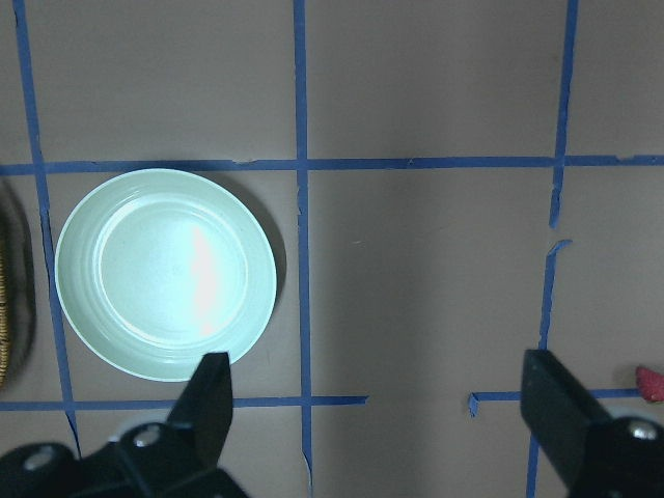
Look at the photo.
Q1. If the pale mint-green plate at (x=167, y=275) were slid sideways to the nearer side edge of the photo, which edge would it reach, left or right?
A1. left

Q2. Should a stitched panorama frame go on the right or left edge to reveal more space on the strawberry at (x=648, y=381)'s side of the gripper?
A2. right

